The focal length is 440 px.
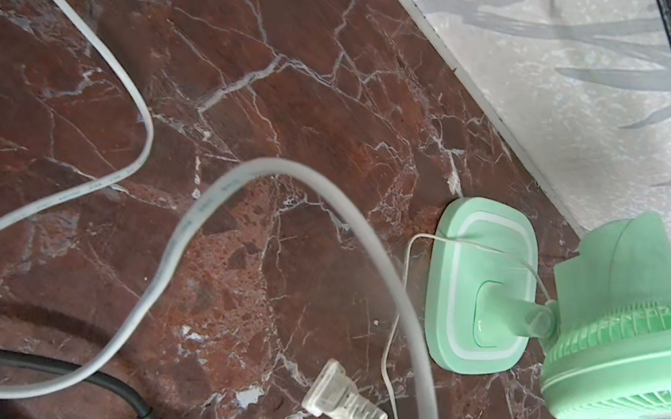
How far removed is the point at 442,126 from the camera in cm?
48.6

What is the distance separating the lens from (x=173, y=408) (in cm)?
33.0

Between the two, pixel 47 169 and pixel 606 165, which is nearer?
pixel 47 169

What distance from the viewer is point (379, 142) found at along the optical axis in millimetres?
436

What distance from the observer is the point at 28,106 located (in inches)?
11.59

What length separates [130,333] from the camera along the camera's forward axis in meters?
0.311

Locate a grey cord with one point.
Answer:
(274, 168)

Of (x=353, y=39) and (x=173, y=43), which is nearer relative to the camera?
(x=173, y=43)

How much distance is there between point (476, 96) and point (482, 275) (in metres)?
0.209

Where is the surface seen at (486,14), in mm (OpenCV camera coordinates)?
(161, -194, 456)

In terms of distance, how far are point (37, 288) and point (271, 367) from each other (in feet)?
0.517

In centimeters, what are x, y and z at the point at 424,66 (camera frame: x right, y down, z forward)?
(9.8, -14.4, 47.2)

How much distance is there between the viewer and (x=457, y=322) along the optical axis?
1.523ft

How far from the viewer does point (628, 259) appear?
351mm

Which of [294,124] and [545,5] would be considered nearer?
[294,124]

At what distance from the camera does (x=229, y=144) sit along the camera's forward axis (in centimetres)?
35.6

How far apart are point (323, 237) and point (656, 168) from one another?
454mm

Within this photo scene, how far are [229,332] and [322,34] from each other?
243 mm
